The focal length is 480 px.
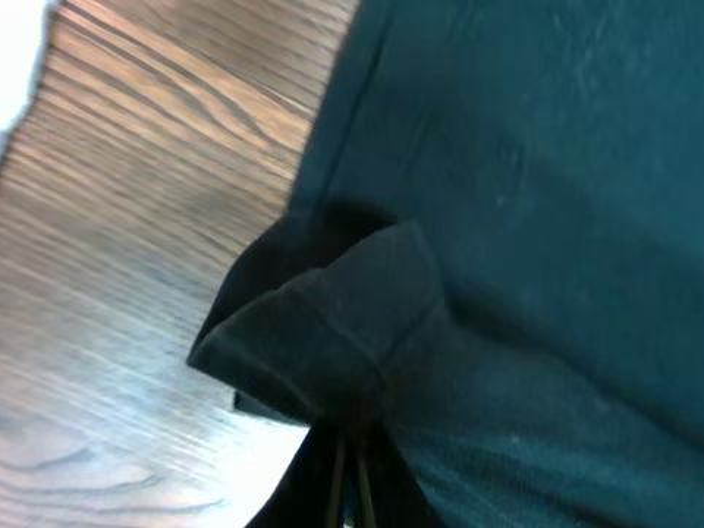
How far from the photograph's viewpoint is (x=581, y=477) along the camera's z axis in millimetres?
216

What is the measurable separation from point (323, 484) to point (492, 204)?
0.140m

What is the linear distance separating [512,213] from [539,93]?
0.044 m

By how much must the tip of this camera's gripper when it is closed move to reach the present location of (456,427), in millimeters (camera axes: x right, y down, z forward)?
(46, 36, 107)

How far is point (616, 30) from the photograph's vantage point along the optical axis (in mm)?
165

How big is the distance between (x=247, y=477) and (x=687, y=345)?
200 mm

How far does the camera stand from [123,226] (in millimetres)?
175

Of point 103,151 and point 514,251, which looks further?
point 514,251

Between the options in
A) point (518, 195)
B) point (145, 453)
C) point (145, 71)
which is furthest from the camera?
point (145, 453)

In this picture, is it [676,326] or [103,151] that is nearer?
[103,151]

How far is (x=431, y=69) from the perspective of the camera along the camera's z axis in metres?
0.166

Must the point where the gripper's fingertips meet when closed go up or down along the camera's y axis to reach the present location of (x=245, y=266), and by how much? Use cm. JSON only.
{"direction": "up", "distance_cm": 3.3}

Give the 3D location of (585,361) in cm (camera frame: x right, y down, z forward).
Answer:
(10.1, 4.2, 20.4)

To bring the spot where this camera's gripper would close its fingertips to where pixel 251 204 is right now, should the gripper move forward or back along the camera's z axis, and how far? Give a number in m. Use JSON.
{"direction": "forward", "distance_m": 0.081}

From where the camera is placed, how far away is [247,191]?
174 mm

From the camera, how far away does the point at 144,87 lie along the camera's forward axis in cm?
16.2

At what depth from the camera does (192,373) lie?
193mm

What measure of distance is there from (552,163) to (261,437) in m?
0.162

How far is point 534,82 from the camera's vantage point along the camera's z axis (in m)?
0.169

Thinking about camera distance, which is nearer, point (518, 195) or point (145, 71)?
point (145, 71)

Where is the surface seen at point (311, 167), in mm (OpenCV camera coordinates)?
(-15, -35, 174)

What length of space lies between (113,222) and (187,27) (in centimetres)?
7.3

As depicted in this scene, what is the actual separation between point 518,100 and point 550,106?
12mm

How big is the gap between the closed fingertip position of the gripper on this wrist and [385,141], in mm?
111

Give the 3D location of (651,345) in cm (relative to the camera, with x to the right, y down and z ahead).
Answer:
(12.9, 3.5, 20.3)

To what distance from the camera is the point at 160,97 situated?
0.535 ft

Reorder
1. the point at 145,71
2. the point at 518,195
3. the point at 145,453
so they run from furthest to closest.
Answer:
the point at 145,453 → the point at 518,195 → the point at 145,71
